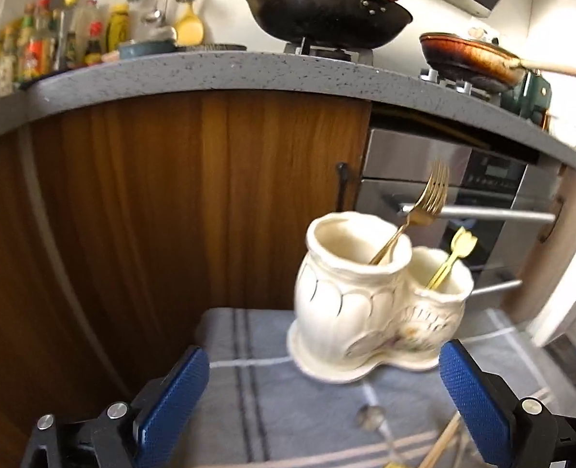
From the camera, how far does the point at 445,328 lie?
0.237 meters

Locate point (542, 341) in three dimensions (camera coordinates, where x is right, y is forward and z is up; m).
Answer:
(1.093, 0.871, -0.442)

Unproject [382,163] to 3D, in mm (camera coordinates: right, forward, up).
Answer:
(135, 411, 106)

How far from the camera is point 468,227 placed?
522 millimetres

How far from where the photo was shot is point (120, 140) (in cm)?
31.2

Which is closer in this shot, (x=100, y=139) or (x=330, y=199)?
(x=100, y=139)

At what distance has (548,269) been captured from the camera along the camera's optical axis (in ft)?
2.395

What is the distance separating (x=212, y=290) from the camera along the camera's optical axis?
46.3 centimetres

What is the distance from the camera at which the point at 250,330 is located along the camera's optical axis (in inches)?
13.07

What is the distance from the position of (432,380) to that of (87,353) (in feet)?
1.822

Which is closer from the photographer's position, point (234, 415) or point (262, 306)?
point (234, 415)

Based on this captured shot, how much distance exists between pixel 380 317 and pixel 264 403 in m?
0.142

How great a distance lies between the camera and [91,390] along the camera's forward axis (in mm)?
396

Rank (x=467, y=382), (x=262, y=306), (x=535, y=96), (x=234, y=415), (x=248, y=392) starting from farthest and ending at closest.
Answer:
(x=535, y=96)
(x=262, y=306)
(x=248, y=392)
(x=234, y=415)
(x=467, y=382)

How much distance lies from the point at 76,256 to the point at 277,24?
0.543 metres

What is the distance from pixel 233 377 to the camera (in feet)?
0.909

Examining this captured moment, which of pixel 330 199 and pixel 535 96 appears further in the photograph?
pixel 535 96

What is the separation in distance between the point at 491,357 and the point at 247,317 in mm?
325

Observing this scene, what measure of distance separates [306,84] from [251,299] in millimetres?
344

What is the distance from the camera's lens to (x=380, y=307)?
215mm

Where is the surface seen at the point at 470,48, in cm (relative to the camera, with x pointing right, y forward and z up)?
(41.3, 51.3, 46.6)

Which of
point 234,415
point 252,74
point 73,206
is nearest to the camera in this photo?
point 234,415

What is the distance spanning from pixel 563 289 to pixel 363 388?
114.8 centimetres
